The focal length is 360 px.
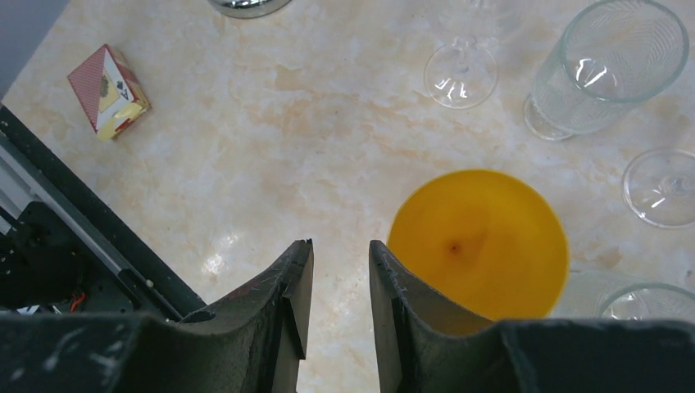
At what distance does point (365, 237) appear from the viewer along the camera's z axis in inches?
13.60

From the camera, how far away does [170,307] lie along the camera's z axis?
39.3 centimetres

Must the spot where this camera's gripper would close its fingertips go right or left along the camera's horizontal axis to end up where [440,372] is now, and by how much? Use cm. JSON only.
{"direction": "right", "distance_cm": 1.7}

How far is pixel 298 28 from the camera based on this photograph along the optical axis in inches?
15.14

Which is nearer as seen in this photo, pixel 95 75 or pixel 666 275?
pixel 666 275

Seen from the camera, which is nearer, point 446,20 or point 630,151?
point 630,151

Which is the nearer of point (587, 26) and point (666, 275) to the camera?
point (587, 26)

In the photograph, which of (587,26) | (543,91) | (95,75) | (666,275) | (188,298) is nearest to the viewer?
(587,26)

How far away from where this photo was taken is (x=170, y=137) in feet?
1.33

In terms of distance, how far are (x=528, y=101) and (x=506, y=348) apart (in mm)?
347

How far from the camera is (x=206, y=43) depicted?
1.336 ft

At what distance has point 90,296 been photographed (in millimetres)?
392

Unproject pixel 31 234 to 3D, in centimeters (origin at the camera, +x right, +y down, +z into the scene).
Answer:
(-37.5, 4.2, 41.5)

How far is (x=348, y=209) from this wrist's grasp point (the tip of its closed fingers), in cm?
20.3

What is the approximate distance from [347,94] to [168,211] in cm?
23.7

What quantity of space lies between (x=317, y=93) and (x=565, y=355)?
366mm

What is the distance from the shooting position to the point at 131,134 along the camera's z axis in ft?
1.36

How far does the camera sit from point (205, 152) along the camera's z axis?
39.2 cm

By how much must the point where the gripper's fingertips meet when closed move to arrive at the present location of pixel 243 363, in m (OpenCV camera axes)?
(-0.012, 0.005, -0.095)

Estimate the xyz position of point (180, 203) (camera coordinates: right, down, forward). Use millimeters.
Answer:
(-186, 5, 393)

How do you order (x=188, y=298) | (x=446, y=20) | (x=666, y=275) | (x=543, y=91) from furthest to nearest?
1. (x=188, y=298)
2. (x=446, y=20)
3. (x=666, y=275)
4. (x=543, y=91)

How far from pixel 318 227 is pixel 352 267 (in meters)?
0.05

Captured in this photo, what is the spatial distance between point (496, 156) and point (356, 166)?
0.434 feet

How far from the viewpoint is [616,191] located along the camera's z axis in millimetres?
304

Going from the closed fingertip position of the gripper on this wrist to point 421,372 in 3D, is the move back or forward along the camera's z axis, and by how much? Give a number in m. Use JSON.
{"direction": "back", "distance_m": 0.092}

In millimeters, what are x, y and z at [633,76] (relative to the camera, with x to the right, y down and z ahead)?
(188, -81, 231)

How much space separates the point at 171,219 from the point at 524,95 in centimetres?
38.5
